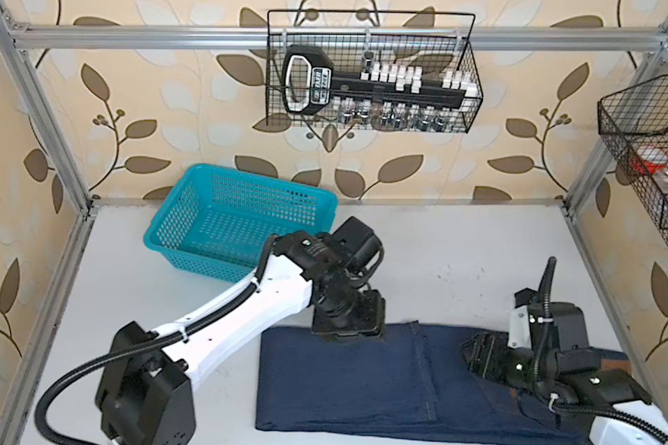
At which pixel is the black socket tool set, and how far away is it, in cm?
(372, 93), 86.0 cm
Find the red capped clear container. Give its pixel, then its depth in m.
(653, 158), 0.823 m
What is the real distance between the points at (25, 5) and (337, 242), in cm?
72.8
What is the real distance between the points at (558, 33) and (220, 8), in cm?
61.2
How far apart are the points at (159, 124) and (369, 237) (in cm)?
62.4
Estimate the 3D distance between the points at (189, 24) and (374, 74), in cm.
35.6
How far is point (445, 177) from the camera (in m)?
1.218
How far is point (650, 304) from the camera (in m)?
1.015
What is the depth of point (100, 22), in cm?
92.5
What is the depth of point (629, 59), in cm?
98.6
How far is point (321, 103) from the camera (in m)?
0.887
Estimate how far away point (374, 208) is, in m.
1.236
